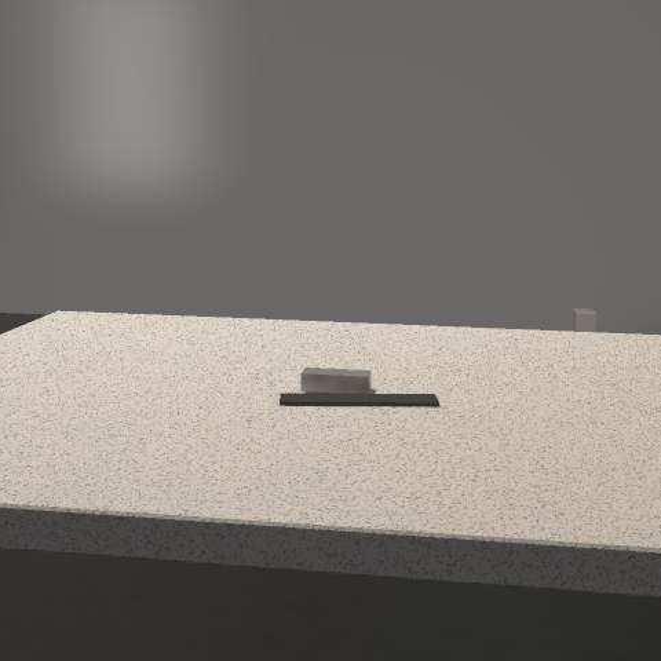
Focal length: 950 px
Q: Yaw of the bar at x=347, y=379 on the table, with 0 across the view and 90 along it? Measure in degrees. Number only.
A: 8
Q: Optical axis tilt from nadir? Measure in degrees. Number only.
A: 79
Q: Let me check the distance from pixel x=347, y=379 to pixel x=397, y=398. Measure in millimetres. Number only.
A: 52
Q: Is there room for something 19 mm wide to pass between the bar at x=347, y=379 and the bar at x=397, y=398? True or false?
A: False.
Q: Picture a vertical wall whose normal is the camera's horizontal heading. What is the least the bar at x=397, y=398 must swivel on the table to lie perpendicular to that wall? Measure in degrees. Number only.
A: 88
